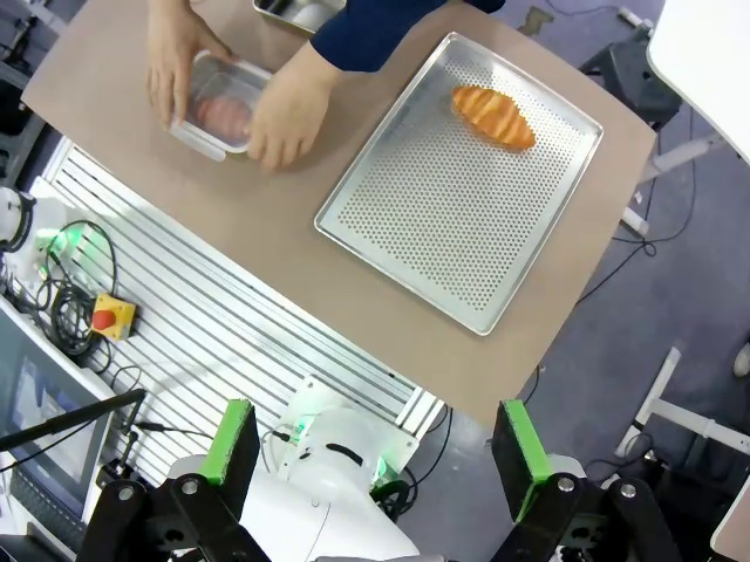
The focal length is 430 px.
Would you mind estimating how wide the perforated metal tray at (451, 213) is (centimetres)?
30.6 cm
